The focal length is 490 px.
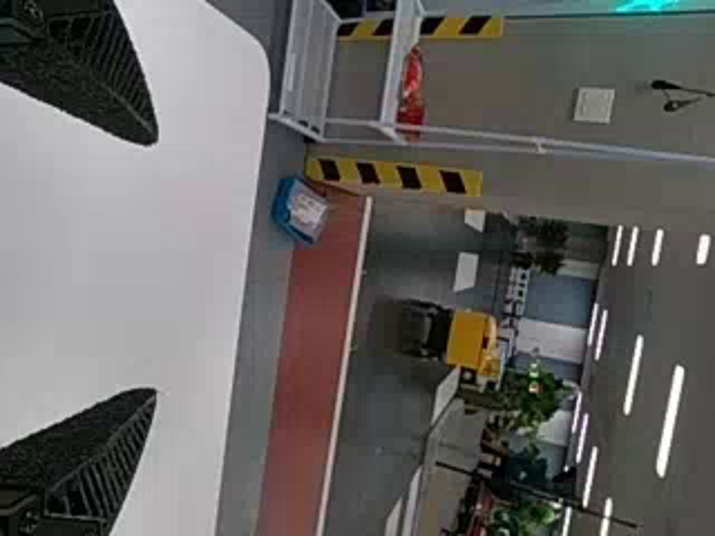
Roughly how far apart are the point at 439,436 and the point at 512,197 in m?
5.624

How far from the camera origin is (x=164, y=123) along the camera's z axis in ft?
1.236

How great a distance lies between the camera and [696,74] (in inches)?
66.31

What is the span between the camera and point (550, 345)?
46.017 feet

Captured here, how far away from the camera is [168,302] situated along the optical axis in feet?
1.357

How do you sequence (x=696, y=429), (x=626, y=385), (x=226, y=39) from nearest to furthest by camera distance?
(x=226, y=39) < (x=696, y=429) < (x=626, y=385)

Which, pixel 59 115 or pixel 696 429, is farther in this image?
pixel 696 429

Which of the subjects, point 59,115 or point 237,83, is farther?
point 237,83

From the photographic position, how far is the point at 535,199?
2.012 m

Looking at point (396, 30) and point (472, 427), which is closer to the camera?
point (396, 30)

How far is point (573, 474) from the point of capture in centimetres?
615.5

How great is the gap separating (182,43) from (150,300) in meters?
0.208

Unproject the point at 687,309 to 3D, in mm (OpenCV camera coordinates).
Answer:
(3884, 489, 5731)

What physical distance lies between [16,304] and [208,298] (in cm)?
18.0

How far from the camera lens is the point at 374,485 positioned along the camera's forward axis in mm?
4355

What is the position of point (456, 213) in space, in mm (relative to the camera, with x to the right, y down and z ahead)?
(1245, -688, 6107)

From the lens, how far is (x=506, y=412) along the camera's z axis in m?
8.692

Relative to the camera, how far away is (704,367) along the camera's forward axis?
4835 mm

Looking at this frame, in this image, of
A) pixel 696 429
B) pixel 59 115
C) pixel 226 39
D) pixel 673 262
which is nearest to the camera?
pixel 59 115

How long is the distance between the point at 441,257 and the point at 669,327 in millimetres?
3307

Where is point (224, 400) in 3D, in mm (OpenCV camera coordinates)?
(-140, 140, 506)

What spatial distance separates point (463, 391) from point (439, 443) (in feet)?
6.195

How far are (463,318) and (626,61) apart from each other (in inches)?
127.37
